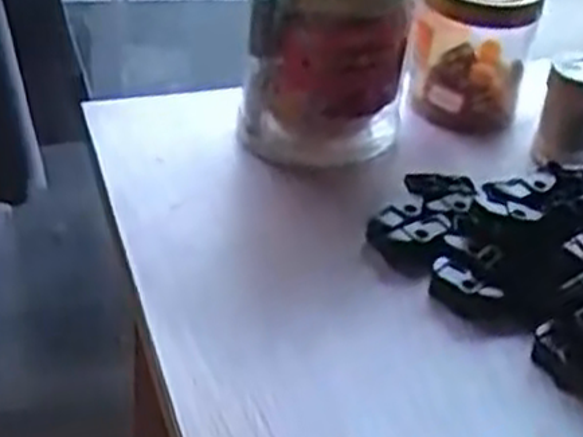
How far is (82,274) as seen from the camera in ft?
3.789

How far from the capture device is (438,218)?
0.604 meters

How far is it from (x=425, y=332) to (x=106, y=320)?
75.6 centimetres

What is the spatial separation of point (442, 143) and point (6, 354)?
2.616 ft

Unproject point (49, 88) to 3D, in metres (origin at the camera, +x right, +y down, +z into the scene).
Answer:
(-0.200, -0.108, 0.806)

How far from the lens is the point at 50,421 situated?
1406mm

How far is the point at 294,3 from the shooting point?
61.6cm

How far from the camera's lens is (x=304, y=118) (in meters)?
0.660

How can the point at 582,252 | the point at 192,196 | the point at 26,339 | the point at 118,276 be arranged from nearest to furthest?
the point at 582,252 → the point at 192,196 → the point at 118,276 → the point at 26,339

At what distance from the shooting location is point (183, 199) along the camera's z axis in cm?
63.4

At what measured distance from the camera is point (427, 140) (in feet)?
2.328

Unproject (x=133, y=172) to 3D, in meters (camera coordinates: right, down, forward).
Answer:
(-0.101, -0.029, 0.628)

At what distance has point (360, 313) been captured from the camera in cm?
58.0

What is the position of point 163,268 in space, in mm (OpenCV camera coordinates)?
(-76, 29, 581)

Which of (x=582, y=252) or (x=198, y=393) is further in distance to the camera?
(x=582, y=252)

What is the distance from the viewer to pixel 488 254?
1.877ft

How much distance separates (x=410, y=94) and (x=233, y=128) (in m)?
0.148

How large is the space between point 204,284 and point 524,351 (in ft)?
0.619

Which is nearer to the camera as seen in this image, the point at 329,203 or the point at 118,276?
the point at 329,203

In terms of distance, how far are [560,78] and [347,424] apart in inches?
11.54

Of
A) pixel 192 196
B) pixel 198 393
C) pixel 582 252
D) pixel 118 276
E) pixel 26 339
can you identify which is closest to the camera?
pixel 198 393

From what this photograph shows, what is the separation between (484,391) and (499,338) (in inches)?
1.71

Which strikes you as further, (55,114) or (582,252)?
(55,114)
